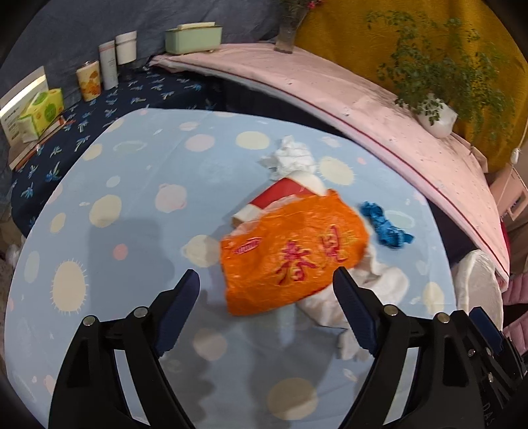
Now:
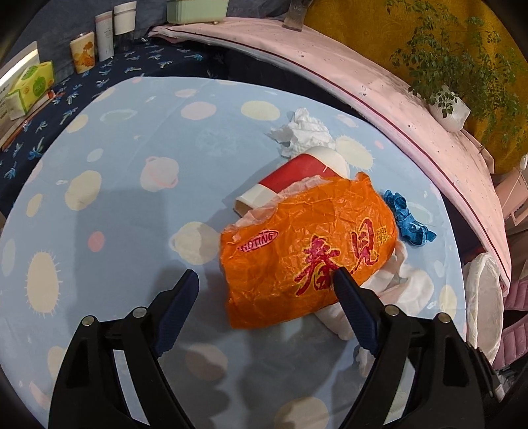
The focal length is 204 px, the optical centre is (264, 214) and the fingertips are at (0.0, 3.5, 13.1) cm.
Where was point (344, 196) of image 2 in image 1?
[313, 209]
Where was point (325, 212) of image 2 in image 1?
[297, 222]
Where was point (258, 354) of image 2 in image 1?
[252, 336]
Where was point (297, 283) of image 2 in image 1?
[277, 275]
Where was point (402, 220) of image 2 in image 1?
[379, 226]
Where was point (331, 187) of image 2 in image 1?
[303, 202]
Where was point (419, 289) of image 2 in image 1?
[393, 285]
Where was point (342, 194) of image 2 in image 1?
[311, 207]
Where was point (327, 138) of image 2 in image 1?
[310, 161]
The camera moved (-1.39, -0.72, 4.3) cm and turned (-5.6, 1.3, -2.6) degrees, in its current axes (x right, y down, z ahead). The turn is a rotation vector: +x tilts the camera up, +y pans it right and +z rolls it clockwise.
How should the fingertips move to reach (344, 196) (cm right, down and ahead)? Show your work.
Match in image 1: (313, 209)
Lens distortion: too large to triangulate
Depth by eye ≈ 12.2 cm
Right of the camera ≈ 5.1 cm
Down from the camera ≈ -1.1 cm
From the fingertips = (right, down, depth) - fingertips = (5.1, -1.1, 12.2) - (0.0, 3.5, 13.1) = (5.1, -4.6, -0.9) cm
Between the fingers? no
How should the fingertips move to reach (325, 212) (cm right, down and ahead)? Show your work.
Match in image 1: (297, 222)
Lens distortion: small
Without the rotation = (297, 222) rotated by (5.6, -1.3, 2.6) degrees = (292, 203)
Shift in x = 292 - 325 = -33 px
Pixels from centre = 292 - 264 = 28 px
Depth = (focal length * move right - pixels from centre * move ahead) / shift = (204 * (-1.39) - 28 * 4.3) / (-33) = (-283.56 - 120.4) / (-33) = -403.96 / (-33) = 12.2 cm
Right of the camera ≈ 3.8 cm
Down from the camera ≈ -0.1 cm
From the fingertips = (right, down, depth) - fingertips = (3.8, -0.1, 12.2) - (0.0, 3.5, 13.1) = (3.8, -3.6, -0.9) cm
Between the fingers? no
